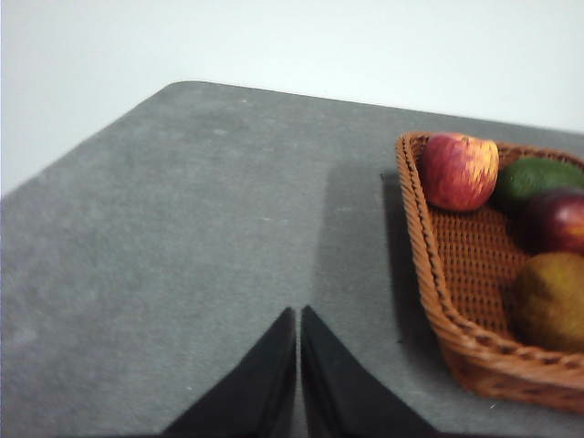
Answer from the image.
Prompt: With the green fruit located at (532, 175) as the reference, is the shallow woven brown wicker basket located at (467, 259) down or up on screen?
Response: down

Prompt: Work out the camera-relative left/right, up/down and forward/back move that takes the red-yellow apple located at (459, 161) to the spot where the green fruit located at (532, 175) is. Round it.
Response: right: 7 cm; down: 1 cm; forward: 2 cm

Prompt: If the gripper moves 10 cm straight forward, do its fingertips undershoot the position level with the shallow woven brown wicker basket located at (467, 259)? Reply YES or NO.
Response: YES

